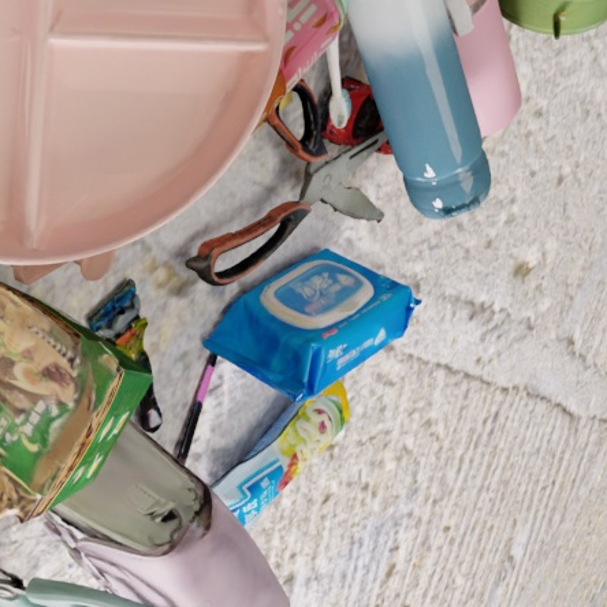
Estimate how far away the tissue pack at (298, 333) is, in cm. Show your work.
Opposite edges: (204, 346), (417, 299)
Actual span parallel to the image plane: about 16.3 cm
Apparent span = sqrt((417 - 204)^2 + (346 - 299)^2) = 218 px
Focal length: about 1250 px
Distance = focal length * actual span / apparent span = 1250 * 16.3 / 218 = 93.5 cm
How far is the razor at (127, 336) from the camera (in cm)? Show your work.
Opposite edges: (111, 290), (155, 433)
Actual span parallel to the image plane: about 10.2 cm
Apparent span = sqrt((155 - 111)^2 + (433 - 290)^2) = 150 px
Distance = focal length * actual span / apparent span = 1250 * 10.2 / 150 = 85.0 cm
